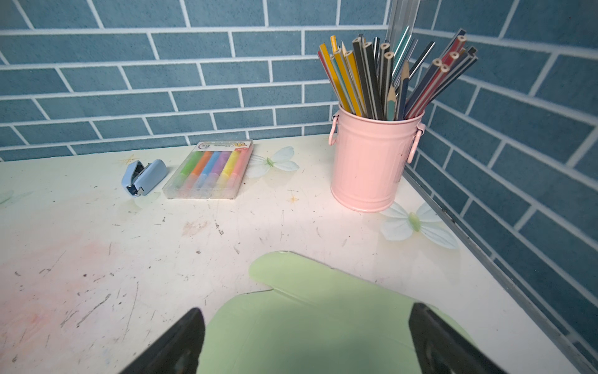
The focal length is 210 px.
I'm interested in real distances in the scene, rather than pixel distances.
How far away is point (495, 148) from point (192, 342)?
0.35m

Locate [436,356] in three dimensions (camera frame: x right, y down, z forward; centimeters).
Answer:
(4.7, 5.3, 7.4)

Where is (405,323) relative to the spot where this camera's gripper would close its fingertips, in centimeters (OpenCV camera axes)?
(8.8, 5.1, 8.6)

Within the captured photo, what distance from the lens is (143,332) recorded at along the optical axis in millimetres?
178

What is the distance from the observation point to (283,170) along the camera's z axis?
1.168 feet

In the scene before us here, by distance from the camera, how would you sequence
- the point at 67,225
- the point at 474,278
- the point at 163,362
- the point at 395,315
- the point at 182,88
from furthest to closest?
1. the point at 182,88
2. the point at 67,225
3. the point at 474,278
4. the point at 395,315
5. the point at 163,362

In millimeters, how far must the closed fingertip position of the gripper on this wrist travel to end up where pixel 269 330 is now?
103

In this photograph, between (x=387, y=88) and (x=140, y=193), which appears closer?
(x=387, y=88)

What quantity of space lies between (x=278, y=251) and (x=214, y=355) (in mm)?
102

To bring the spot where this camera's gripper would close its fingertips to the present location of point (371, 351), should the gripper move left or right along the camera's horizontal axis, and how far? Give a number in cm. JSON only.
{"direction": "right", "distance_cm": 5.4}

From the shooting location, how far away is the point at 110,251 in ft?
0.79

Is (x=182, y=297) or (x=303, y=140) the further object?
(x=303, y=140)

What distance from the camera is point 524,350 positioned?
0.556 feet

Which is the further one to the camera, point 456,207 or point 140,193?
point 456,207

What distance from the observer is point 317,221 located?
27.1cm

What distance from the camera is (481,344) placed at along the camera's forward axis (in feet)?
0.56

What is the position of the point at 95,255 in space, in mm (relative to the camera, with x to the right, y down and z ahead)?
(-236, 62, 237)

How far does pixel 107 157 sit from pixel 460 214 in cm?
61.4

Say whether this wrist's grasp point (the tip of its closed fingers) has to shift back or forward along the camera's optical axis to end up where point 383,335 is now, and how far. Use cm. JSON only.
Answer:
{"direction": "forward", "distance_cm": 7.9}

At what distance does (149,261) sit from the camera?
0.23 meters

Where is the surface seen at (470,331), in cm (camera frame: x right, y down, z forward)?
(14.1, 10.7, 17.8)

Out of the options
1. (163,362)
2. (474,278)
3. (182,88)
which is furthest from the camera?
(182,88)

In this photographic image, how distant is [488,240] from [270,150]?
1.194 feet

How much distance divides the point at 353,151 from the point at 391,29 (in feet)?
1.01

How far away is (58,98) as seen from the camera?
1.213 ft

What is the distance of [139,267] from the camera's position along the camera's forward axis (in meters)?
0.22

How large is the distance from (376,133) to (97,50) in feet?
1.50
